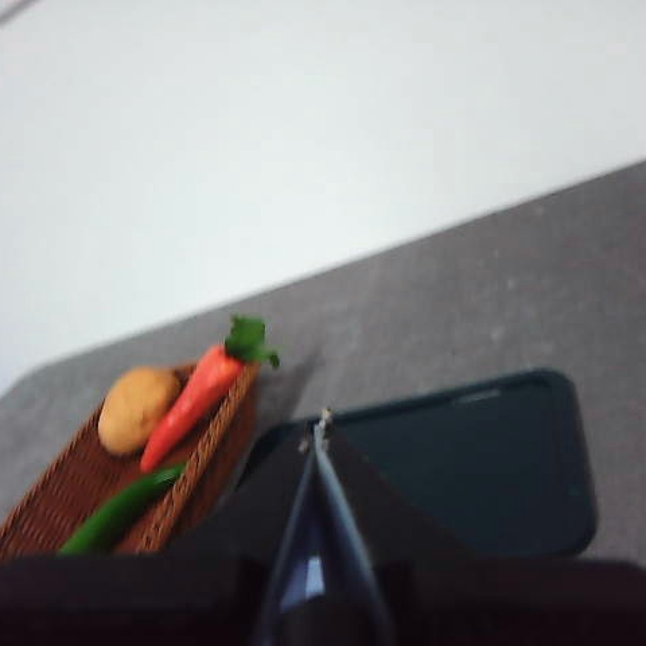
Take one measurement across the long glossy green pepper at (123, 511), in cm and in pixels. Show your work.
Actual size ~ 2.8 cm
Endpoints: (110, 498), (134, 522)
Apparent size = sqrt((134 - 110)**2 + (522 - 498)**2) = 34 px
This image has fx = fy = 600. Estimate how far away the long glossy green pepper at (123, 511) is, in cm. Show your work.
Distance from the camera = focal length * actual size / apparent size = 600 * 2.8 / 34 = 49.4 cm
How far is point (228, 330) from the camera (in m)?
0.810
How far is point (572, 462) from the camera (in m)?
0.371
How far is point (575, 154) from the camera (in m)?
0.689
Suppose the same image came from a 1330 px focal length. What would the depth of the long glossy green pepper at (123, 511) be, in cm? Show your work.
Distance from the camera = focal length * actual size / apparent size = 1330 * 2.8 / 34 = 109.5 cm
